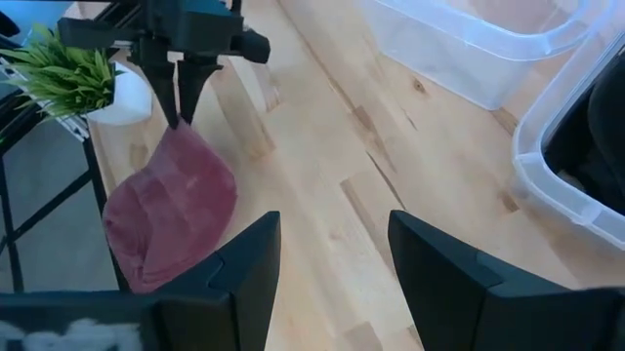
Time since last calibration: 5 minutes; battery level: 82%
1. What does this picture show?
A view from a robot's wrist over a wooden table, with a second black gripper holding a dark red fabric item near a green potted plant, and clear plastic containers on the other side.
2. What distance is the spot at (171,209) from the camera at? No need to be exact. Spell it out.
Fifteen inches.
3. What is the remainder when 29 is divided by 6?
The remainder is 5.
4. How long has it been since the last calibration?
5 minutes
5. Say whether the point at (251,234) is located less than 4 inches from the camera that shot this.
Yes.
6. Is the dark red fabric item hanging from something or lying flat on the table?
The dark red fabric item is hanging from a black gripper.
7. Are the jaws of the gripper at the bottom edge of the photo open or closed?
Open
